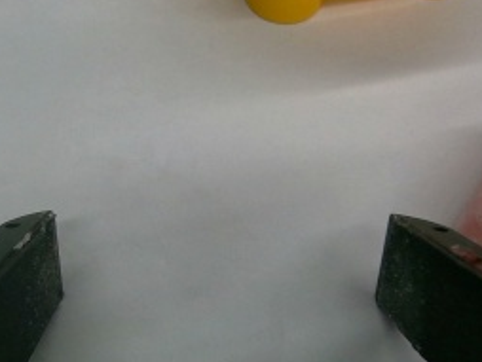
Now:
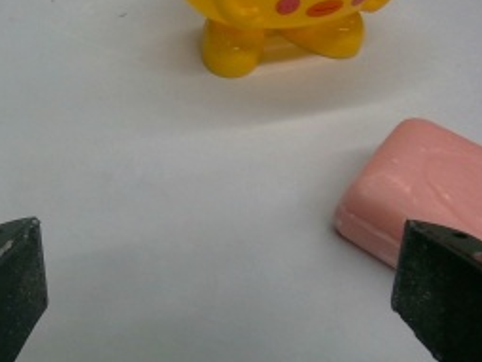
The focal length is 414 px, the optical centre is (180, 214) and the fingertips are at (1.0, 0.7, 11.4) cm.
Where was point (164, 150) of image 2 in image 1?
[197, 126]
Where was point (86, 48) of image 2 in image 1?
out of view
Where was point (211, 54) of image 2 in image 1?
out of view
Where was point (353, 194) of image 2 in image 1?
out of view
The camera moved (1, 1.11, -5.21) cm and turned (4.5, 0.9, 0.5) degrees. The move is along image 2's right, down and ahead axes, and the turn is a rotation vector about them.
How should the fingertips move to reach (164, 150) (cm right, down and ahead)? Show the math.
Same point in image 1: (197, 126)
Lens distortion: small
With the camera's turn undone = (197, 126) rotated by (-4.5, -0.9, -0.5) degrees = (190, 159)
Shift in x = 190 - 164 = 26 px
Pixels from centre = 190 - 180 = 10 px
Depth = (focal length × move right - pixels from centre × move ahead) / shift = (414 × 1 - 10 × (-5.21)) / 26 = (414 - (-52.1)) / 26 = 466.1 / 26 = 17.9 cm
Right of the camera = (x - centre x) × depth / focal length = (164 - 180) × 17.9 / 414 = -0.7 cm
Down from the camera = (y - centre y) × depth / focal length = (150 - 214) × 17.9 / 414 = -2.8 cm
Offset = (right, down, depth) - fingertips = (-0.7, -2.8, 17.9) - (1.0, 0.7, 11.4) = (-1.7, -3.5, 6.5) cm
Between the fingers? no
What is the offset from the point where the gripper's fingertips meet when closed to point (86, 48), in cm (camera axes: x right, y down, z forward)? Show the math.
Same point in image 1: out of view, so can't triangulate
Depth by eye ≈ 21.8 cm
Right of the camera = (x - centre x) × depth / focal length = (86 - 180) × 21.8 / 414 = -4.9 cm
Down from the camera = (y - centre y) × depth / focal length = (48 - 214) × 21.8 / 414 = -8.7 cm
Offset = (right, down, depth) - fingertips = (-4.9, -8.7, 21.8) - (1.0, 0.7, 11.4) = (-5.9, -9.4, 10.4) cm
Between the fingers? no
